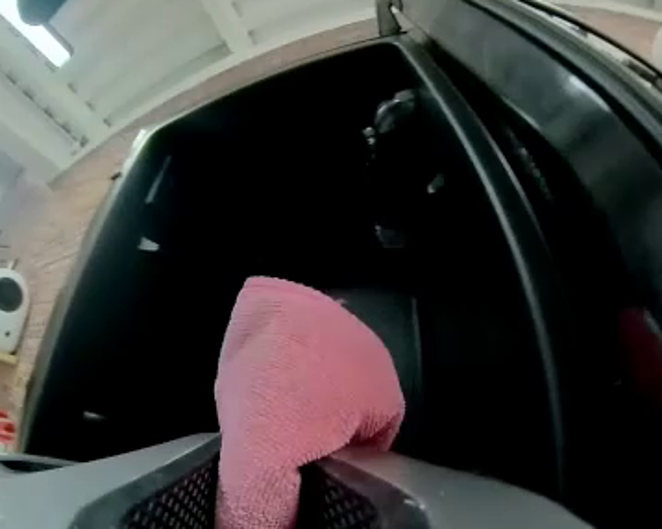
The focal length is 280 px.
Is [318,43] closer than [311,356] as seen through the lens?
No

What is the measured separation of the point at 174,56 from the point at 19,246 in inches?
75.12

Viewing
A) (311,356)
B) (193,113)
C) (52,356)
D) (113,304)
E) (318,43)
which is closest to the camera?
(311,356)

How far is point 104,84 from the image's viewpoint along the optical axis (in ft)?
5.351

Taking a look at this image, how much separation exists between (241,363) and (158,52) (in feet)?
8.136

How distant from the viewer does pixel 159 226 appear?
0.998ft

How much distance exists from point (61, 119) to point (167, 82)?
120.6 centimetres

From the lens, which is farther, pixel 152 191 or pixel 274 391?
pixel 152 191

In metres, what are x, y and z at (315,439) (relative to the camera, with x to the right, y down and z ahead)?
(-0.002, 0.052, 0.074)

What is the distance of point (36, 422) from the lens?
0.389 ft

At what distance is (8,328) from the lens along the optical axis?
0.694m

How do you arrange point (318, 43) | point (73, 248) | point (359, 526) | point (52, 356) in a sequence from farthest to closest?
point (318, 43) → point (73, 248) → point (52, 356) → point (359, 526)

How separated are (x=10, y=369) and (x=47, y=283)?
0.476 meters

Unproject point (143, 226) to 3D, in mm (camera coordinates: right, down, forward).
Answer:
(-215, -51, 277)

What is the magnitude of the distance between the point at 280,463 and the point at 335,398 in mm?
27

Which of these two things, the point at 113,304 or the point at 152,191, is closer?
the point at 113,304

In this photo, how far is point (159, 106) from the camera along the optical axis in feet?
5.118

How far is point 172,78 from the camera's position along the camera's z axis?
1752 millimetres

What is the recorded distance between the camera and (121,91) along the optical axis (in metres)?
1.726

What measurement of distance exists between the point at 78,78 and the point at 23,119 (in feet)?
2.257

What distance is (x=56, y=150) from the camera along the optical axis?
1.749m

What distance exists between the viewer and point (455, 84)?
173mm

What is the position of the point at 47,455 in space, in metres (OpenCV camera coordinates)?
(-0.223, 0.155, 0.117)
